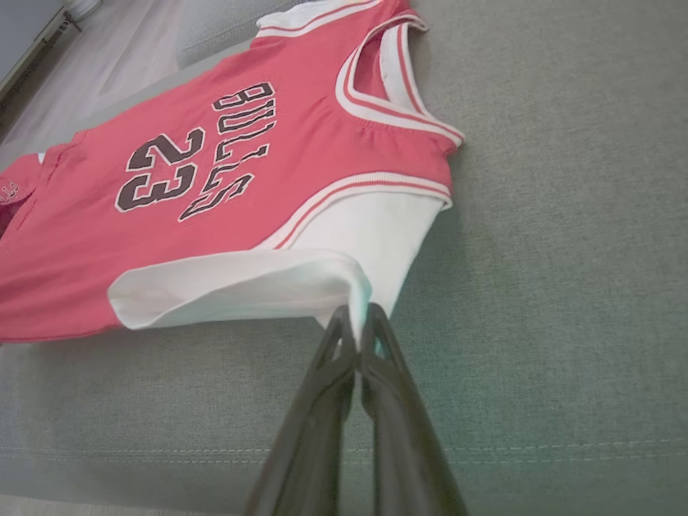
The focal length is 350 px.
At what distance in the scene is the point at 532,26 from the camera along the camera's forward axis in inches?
10.27

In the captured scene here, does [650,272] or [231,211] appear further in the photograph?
[231,211]

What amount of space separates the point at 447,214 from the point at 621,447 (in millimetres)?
143

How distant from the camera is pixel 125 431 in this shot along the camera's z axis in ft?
0.807

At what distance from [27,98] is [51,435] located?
111.97 inches

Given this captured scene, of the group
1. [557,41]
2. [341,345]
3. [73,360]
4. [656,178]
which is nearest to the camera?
[341,345]

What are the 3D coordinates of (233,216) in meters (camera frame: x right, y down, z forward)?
(-0.077, -0.029, 0.254)

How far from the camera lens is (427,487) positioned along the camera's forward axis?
0.053 metres

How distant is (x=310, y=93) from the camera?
30.0 centimetres

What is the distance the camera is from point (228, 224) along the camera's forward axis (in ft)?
0.820

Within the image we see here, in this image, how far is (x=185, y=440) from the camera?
0.741 feet

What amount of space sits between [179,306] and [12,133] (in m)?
2.652

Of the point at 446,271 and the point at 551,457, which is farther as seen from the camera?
the point at 446,271

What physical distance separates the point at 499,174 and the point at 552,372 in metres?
0.115

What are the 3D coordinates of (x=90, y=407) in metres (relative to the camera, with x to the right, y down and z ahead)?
(-0.196, 0.115, 0.264)

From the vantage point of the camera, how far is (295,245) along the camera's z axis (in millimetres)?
173

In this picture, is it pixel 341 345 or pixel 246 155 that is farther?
pixel 246 155

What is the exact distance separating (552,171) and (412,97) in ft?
0.346

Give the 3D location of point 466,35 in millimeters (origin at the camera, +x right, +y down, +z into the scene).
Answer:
(94, -172, 280)

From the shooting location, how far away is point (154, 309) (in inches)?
6.00

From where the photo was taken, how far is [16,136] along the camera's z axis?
75.79 inches

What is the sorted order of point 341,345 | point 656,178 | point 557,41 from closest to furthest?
point 341,345 → point 656,178 → point 557,41

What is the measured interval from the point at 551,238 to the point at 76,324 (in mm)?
308
